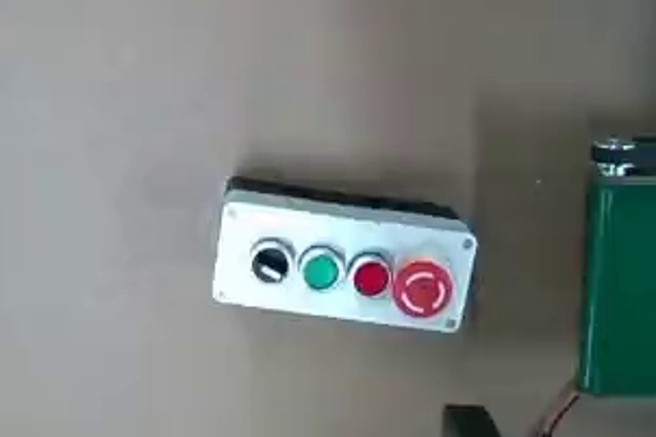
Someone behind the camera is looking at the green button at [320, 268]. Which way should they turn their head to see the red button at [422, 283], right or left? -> Right
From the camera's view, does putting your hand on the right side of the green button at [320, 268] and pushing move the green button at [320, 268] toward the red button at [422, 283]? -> No
